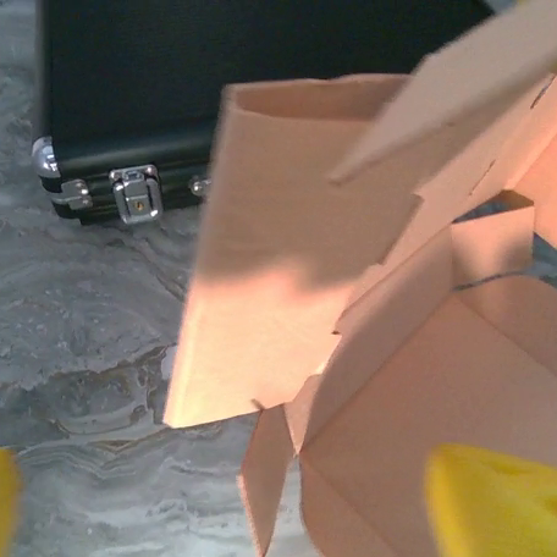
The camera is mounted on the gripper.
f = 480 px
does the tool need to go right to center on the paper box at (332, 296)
yep
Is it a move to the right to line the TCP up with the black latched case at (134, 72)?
nope
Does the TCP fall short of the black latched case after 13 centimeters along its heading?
yep
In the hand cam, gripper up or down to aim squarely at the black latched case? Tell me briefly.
Move up in the image.
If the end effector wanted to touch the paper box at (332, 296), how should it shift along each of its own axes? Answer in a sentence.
It's 2.6 centimeters to the right, 2.3 centimeters up and 3.2 centimeters forward.
